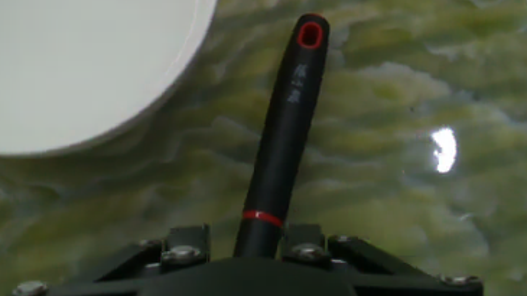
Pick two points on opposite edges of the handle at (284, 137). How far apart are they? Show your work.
Real size ≈ 2.4 cm
Edge pixels: (263, 132), (305, 143)
Size in the image = sqrt((305 - 263)^2 + (143 - 132)^2) = 43 px
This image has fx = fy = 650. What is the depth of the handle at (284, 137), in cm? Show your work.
Depth = focal length * real size / size in the image = 650 * 2.4 / 43 = 36.3 cm
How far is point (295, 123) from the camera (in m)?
0.361
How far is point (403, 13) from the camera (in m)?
0.412
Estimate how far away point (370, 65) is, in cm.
40.3
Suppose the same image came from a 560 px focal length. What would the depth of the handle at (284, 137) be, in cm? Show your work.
Depth = focal length * real size / size in the image = 560 * 2.4 / 43 = 31.3 cm
